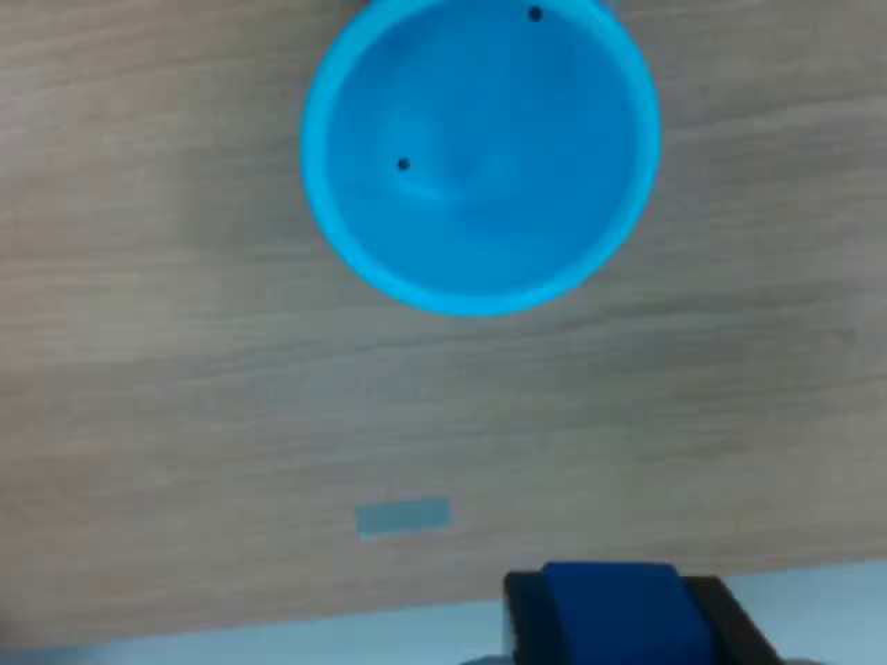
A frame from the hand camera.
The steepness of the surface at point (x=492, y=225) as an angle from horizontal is 89°.
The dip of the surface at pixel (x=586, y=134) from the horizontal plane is 83°.
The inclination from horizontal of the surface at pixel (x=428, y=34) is 16°.
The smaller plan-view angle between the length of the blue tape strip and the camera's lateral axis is 8°.
